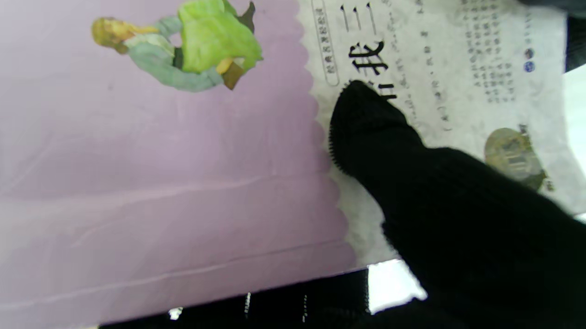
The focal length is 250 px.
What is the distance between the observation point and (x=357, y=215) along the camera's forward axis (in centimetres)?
10.5

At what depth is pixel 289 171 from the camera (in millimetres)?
100

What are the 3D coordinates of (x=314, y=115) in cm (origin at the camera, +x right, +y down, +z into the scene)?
(0.9, -2.0, 10.5)

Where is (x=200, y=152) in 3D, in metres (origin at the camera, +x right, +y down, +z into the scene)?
(-0.034, -0.004, 0.092)

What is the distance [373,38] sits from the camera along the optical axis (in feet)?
0.385

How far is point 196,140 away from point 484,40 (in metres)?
0.146

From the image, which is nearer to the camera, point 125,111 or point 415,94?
point 125,111

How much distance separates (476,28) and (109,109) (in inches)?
6.62

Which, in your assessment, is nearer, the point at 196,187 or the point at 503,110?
the point at 196,187

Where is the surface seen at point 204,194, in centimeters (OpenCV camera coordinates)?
(-3.2, 1.1, 9.1)

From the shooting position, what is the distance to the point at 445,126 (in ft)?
0.405

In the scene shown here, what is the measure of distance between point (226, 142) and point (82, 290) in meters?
0.066

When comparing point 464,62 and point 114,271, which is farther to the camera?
point 464,62

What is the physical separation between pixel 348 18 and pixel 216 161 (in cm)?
8.7

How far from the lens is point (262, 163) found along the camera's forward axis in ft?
0.318

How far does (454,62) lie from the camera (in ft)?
0.411

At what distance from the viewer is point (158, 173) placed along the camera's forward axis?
0.288ft

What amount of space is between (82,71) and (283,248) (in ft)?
0.312

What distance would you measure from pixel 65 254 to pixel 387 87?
139mm

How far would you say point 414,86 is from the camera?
0.398 ft

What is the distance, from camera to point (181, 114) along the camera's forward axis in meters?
0.092
